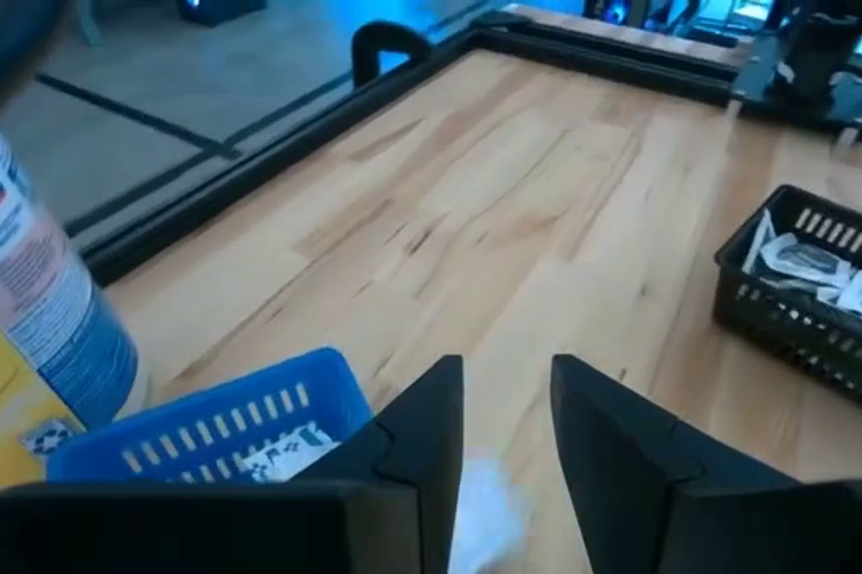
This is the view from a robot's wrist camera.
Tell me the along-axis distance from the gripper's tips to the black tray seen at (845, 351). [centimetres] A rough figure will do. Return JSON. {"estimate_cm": 15}
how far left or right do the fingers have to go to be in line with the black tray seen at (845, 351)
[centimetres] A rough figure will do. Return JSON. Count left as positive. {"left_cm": -19}
